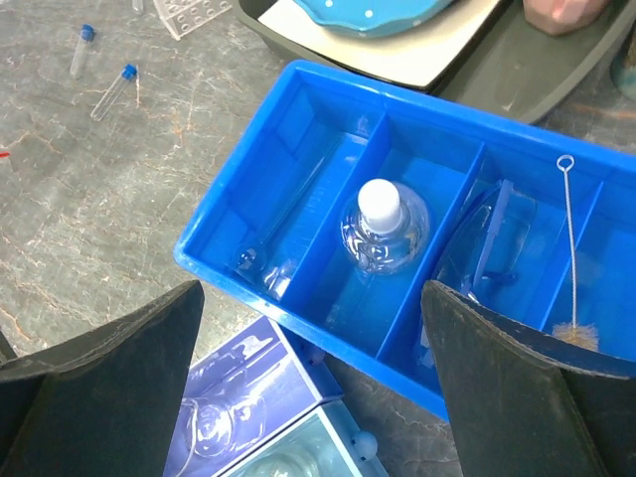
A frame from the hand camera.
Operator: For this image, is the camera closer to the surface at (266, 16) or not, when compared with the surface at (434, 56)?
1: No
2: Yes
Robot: 1
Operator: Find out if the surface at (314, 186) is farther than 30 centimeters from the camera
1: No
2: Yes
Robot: 2
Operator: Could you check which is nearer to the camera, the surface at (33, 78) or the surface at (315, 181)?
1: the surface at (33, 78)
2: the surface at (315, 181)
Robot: 2
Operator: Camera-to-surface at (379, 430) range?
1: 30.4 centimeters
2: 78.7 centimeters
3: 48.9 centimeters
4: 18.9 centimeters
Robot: 1
